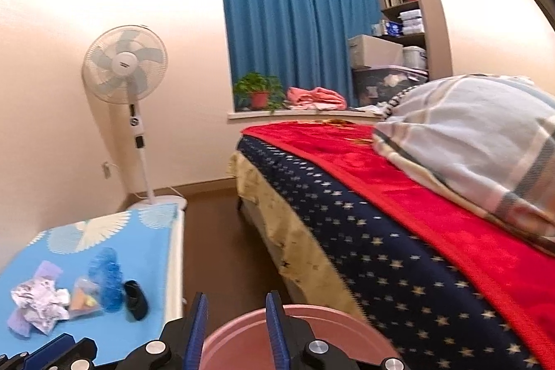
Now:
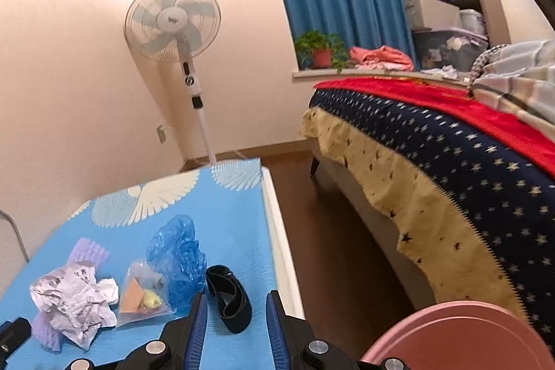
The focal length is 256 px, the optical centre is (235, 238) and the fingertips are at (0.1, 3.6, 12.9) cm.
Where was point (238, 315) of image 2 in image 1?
[137, 309]
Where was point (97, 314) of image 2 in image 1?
[56, 311]
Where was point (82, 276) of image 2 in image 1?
[46, 286]
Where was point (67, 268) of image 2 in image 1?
[35, 280]
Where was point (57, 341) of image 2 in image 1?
[28, 329]
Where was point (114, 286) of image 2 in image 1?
[66, 293]
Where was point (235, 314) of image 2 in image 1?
[135, 308]
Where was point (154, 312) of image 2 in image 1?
[92, 309]
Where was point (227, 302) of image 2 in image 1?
[132, 302]
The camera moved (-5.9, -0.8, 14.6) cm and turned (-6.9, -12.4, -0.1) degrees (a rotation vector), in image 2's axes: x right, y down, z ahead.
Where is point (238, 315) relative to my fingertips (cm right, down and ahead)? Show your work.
Match in image 1: (137, 309)
Lens distortion: too large to triangulate
Depth ≈ 19.4 cm
Right of the camera ≈ 0.3 cm
Down from the camera ≈ 6.0 cm
From the fingertips = (right, down, depth) - fingertips = (0.3, 6.0, 19.4) - (0.1, 3.6, 12.9) = (0.2, 2.4, 6.5) cm
If I closed now, would that point be between the fingertips? no
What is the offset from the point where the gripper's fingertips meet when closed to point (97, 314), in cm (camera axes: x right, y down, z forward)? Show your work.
Match in image 1: (56, 311)
Lens distortion: too large to triangulate
Depth ≈ 22.6 cm
Right of the camera ≈ -14.1 cm
Down from the camera ≈ 7.8 cm
From the fingertips = (right, down, depth) - fingertips = (-14.1, 7.8, 22.6) - (0.1, 3.6, 12.9) = (-14.2, 4.2, 9.7) cm
If I closed now, would that point be between the fingertips? no
